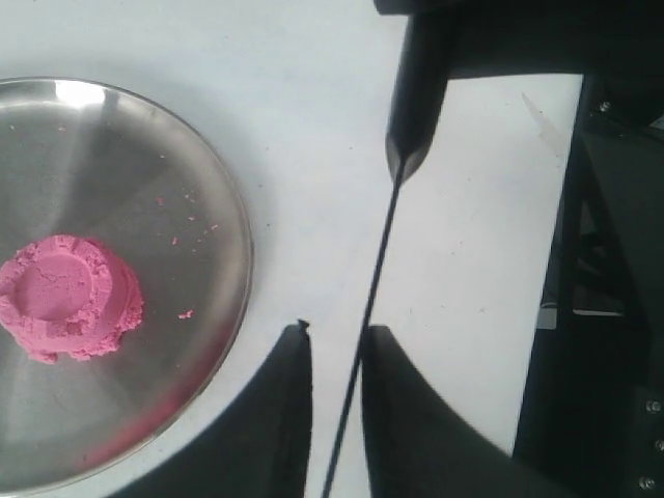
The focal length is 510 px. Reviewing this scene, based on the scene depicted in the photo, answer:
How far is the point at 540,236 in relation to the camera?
0.411 meters

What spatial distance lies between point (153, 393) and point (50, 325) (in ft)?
0.238

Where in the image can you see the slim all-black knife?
(415,94)

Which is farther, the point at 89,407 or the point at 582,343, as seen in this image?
the point at 582,343

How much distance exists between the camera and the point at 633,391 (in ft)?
1.228

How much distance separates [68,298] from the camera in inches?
11.59

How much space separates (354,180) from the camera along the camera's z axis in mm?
398

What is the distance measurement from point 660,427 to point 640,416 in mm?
13

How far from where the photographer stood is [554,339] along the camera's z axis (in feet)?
1.630

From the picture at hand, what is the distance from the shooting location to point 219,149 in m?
0.386

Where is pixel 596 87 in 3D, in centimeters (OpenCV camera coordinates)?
(23.8, -12.4, 46.4)

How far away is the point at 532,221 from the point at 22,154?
38.1 centimetres

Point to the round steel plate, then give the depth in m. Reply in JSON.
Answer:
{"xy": [156, 145], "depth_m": 0.369}

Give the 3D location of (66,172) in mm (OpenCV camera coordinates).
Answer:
(-182, -36, 354)

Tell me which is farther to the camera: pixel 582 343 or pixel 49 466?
pixel 582 343

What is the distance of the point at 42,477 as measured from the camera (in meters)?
0.278

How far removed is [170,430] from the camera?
30.9 centimetres

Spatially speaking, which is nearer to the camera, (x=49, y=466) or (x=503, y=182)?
(x=49, y=466)

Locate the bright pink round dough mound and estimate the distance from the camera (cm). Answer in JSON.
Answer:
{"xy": [67, 296], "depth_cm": 29.5}

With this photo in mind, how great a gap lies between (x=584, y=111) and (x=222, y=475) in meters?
0.485
